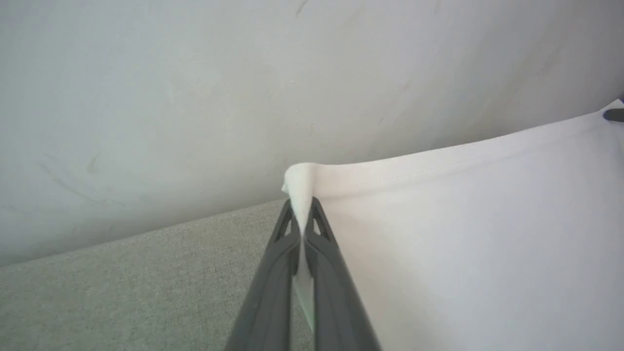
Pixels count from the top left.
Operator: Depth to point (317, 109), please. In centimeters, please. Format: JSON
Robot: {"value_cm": 26}
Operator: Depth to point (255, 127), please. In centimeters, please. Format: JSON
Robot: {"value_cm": 26}
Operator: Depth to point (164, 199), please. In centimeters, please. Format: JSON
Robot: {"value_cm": 30}
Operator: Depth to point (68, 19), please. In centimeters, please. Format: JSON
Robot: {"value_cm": 14}
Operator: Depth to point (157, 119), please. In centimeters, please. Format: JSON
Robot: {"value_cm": 22}
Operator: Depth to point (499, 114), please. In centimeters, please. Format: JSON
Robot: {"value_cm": 39}
